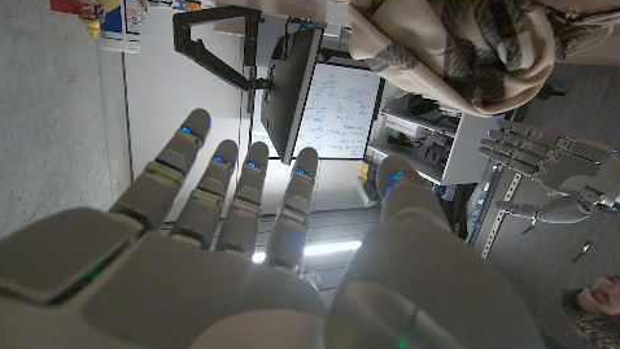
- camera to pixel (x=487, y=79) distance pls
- About 378 mm
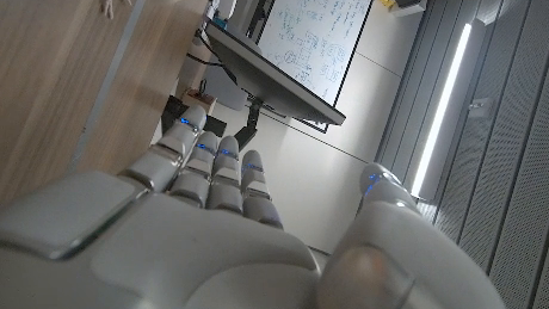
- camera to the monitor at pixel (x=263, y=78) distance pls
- About 632 mm
